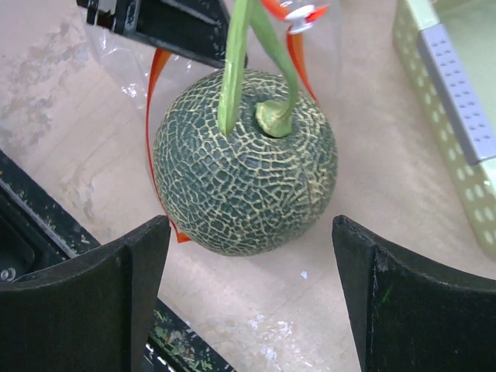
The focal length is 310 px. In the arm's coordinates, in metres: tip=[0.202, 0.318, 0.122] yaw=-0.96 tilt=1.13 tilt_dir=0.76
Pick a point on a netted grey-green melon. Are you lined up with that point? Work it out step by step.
Netted grey-green melon: at (245, 191)
Going straight down, the gripper lands at: (253, 223)
Gap right in the picture ≈ -0.001 m
Gap up in the picture ≈ 0.014 m
Picture right, in the arm's axes = (cos(yaw), sin(yaw)) = (cos(-0.96), sin(-0.96)) = (0.574, -0.819)
Picture up, in the arm's axes = (-sin(yaw), cos(yaw)) = (0.819, 0.574)
Move = gap right × picture right + gap up × picture up = -0.001 × (0.574, -0.819) + 0.014 × (0.819, 0.574) = (0.011, 0.009) m
Target = tip + move = (0.202, 0.318) + (0.011, 0.009) = (0.213, 0.327) m
Length of the move = √(0.011² + 0.009²) = 0.014 m
Lined up (within 0.02 m)? 0.014 < 0.02, so yes
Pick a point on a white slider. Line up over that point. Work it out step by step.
White slider: at (297, 17)
Going straight down, the gripper lands at: (253, 223)
Gap right in the picture ≈ 0.027 m
Gap up in the picture ≈ 0.108 m
Picture right, in the arm's axes = (cos(yaw), sin(yaw)) = (cos(-0.96), sin(-0.96)) = (0.574, -0.819)
Picture up, in the arm's axes = (-sin(yaw), cos(yaw)) = (0.819, 0.574)
Move = gap right × picture right + gap up × picture up = 0.027 × (0.574, -0.819) + 0.108 × (0.819, 0.574) = (0.104, 0.040) m
Target = tip + move = (0.202, 0.318) + (0.104, 0.040) = (0.306, 0.358) m
Length of the move = √(0.104² + 0.040²) = 0.111 m
Lined up to begin with (within 0.02 m)? 0.111 ≥ 0.02, so no
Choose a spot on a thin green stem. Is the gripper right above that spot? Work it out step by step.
Thin green stem: at (231, 88)
Going straight down, the gripper lands at: (253, 223)
Gap right in the picture ≈ 0.009 m, after correcting for the viewing angle (in raw pixels, the point is left of the landing spot)
Gap up in the picture ≈ 0.041 m
Picture right, in the arm's axes = (cos(yaw), sin(yaw)) = (cos(-0.96), sin(-0.96)) = (0.574, -0.819)
Picture up, in the arm's axes = (-sin(yaw), cos(yaw)) = (0.819, 0.574)
Move = gap right × picture right + gap up × picture up = 0.009 × (0.574, -0.819) + 0.041 × (0.819, 0.574) = (0.039, 0.016) m
Target = tip + move = (0.202, 0.318) + (0.039, 0.016) = (0.241, 0.334) m
Length of the move = √(0.039² + 0.016²) = 0.042 m
Lined up (within 0.02 m)? 0.042 ≥ 0.02, so no
